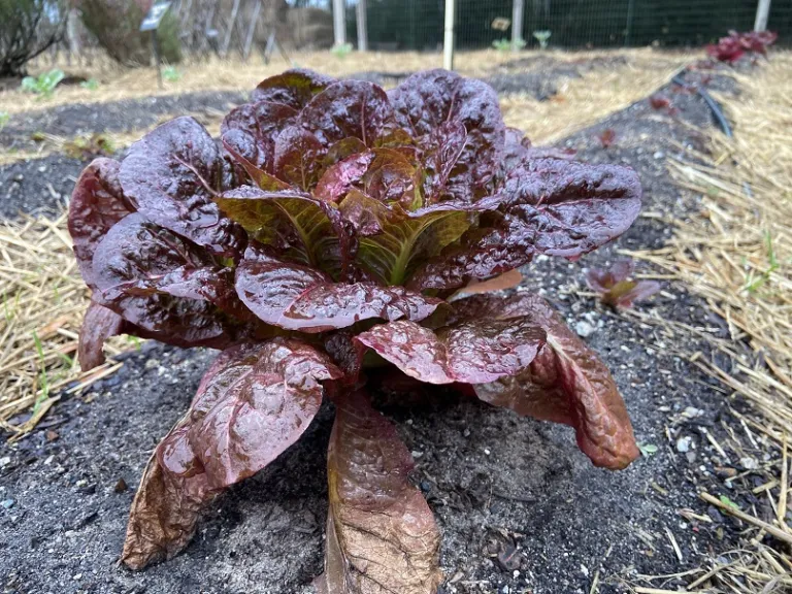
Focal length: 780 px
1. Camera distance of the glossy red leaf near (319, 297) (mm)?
That's 365 millimeters.
